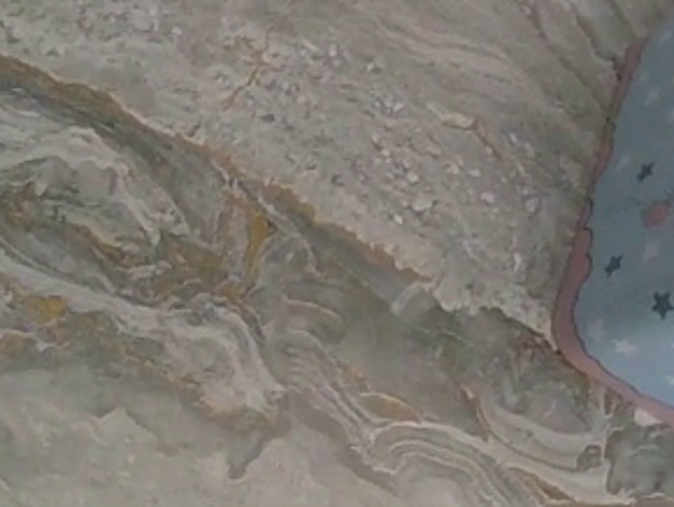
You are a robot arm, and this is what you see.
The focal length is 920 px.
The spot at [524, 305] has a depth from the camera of 24.9 centimetres.
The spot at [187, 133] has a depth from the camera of 21.7 centimetres.
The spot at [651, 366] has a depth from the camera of 23.3 centimetres.
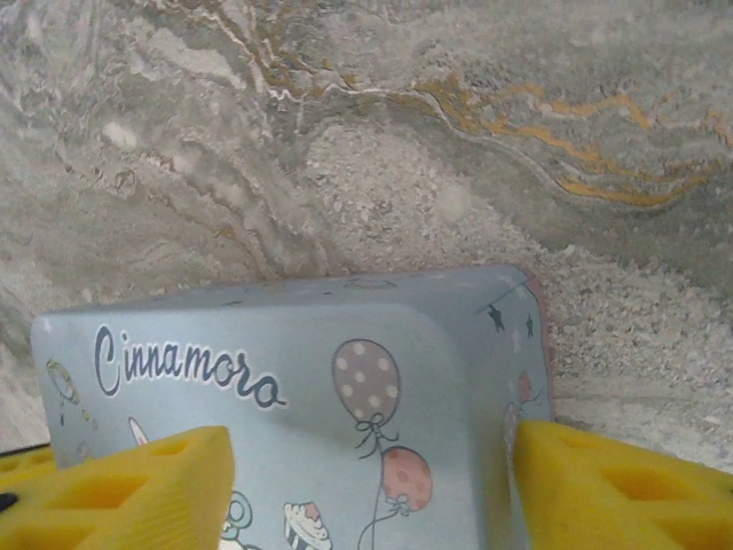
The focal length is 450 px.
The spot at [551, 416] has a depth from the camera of 13.5 centimetres.
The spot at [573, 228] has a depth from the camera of 13.1 centimetres.
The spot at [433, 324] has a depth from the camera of 7.7 centimetres.
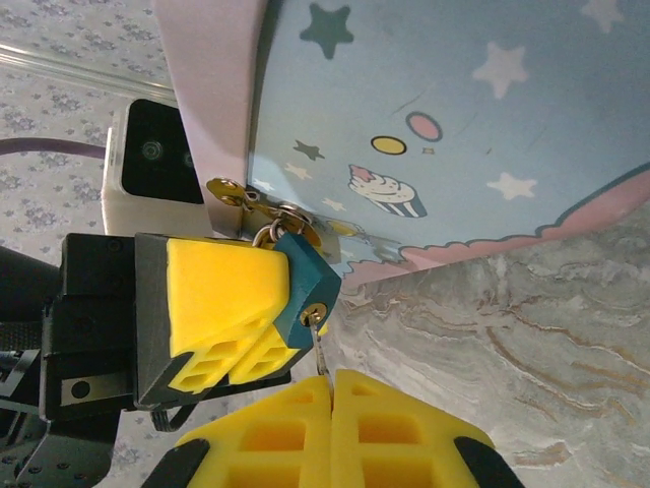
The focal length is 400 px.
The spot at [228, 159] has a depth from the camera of 10.4 centimetres.
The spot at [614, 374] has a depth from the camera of 12.0 centimetres.
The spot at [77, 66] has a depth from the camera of 76.7 centimetres.
